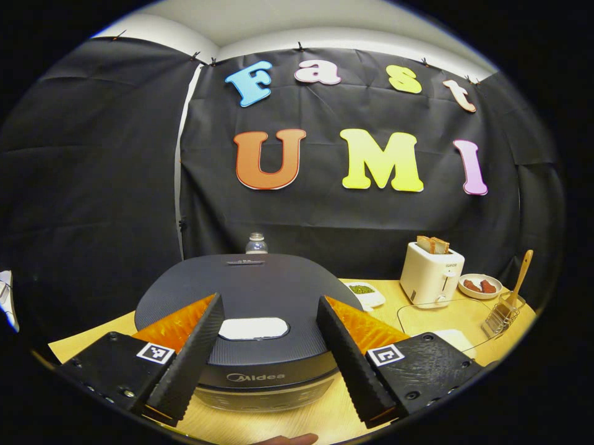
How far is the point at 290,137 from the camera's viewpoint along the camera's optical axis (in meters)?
0.70

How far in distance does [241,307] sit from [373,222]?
623 mm

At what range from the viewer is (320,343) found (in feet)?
0.36

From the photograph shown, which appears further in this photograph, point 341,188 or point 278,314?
point 341,188

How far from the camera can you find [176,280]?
0.586ft

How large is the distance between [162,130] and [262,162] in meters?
0.49

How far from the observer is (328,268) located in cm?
70.9

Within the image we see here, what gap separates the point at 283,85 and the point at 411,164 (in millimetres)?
672

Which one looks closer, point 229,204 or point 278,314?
point 278,314

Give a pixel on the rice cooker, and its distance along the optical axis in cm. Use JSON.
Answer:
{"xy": [249, 296], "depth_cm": 16.8}

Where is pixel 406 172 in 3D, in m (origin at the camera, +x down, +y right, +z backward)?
(-0.214, 0.416, -0.643)

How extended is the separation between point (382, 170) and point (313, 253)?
0.43 m

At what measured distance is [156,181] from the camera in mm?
635

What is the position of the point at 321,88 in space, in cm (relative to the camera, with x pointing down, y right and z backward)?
(-66.3, 12.4, -67.2)

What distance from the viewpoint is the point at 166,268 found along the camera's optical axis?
69.0cm

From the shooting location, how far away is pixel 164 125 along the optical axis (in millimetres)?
616

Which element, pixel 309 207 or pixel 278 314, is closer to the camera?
pixel 278 314

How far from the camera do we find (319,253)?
0.71m
